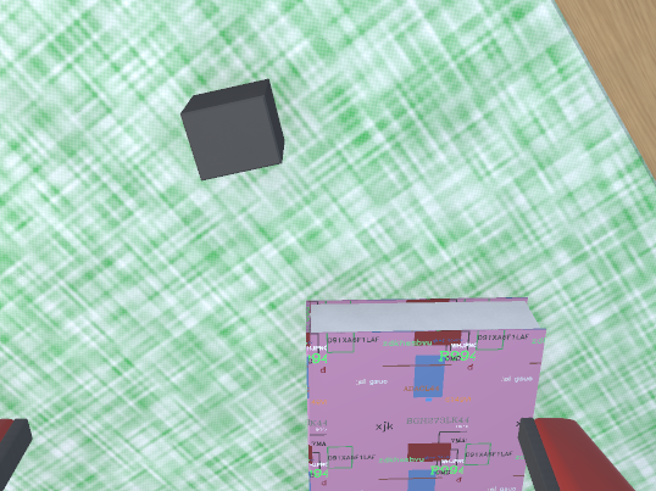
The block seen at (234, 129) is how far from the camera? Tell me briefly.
Estimated at 30.9cm.
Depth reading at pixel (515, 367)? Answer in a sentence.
The camera is 37.1cm from pixel (515, 367).
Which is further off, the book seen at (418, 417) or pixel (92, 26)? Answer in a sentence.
The book seen at (418, 417) is the more distant one.
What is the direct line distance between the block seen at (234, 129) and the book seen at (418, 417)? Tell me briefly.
Around 19.0cm, point to point.
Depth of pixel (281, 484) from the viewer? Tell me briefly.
Roughly 44.7cm.
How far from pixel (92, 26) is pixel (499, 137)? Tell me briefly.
Roughly 20.7cm.
